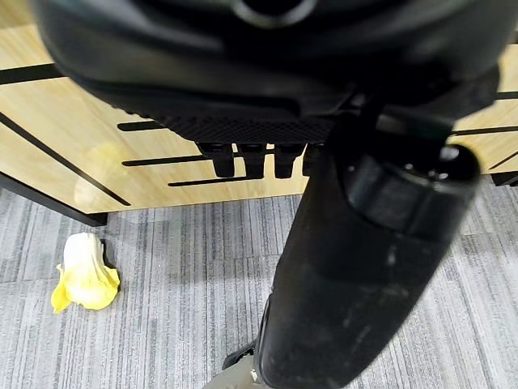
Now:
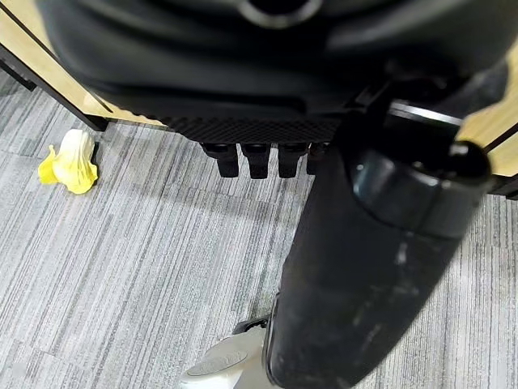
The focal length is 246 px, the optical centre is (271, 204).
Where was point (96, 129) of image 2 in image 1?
[95, 224]
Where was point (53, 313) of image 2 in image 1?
out of view
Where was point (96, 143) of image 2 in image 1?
[102, 240]
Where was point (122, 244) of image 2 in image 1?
[182, 350]
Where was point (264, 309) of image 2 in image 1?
hidden
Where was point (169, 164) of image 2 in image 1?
[202, 241]
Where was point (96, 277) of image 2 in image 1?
out of view
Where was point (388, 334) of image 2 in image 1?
on the gripper
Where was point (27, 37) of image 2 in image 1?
[43, 154]
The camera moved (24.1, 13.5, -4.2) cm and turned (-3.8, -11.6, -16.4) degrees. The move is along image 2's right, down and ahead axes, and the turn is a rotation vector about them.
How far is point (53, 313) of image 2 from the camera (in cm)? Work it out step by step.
In image 1: out of view, so can't triangulate
Depth by eye: about 64.7 cm
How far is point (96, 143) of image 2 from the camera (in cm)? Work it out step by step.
In image 1: (102, 240)
Lens distortion: small
Corrected for the turn = (102, 240) rotated by (3.8, 11.6, 16.4) degrees = (166, 184)
Parallax in x = 166 - 96 = 70 px
Pixels from centre = 166 - 271 = -105 px
Depth = (focal length * move right - pixels from centre * move ahead) / parallax = (246 * 24.1 - (-105) * (-4.2)) / 70 = (5928.6 - 441) / 70 = 5487.6 / 70 = 78.4 cm
